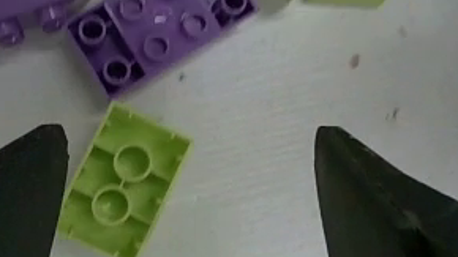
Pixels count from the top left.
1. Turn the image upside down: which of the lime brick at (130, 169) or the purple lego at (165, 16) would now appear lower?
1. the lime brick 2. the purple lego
2
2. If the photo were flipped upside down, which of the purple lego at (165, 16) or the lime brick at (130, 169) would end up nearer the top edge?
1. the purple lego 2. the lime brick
2
